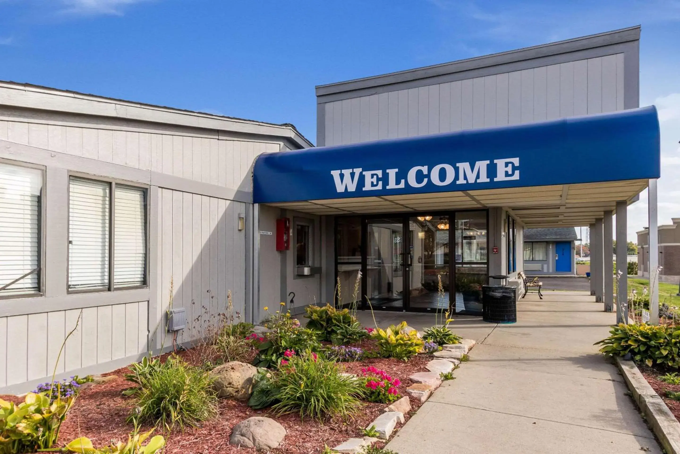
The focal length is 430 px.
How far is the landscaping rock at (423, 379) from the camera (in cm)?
507.0
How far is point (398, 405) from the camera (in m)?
4.207
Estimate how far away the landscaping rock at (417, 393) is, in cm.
465.6
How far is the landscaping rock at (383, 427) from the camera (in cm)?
378.1
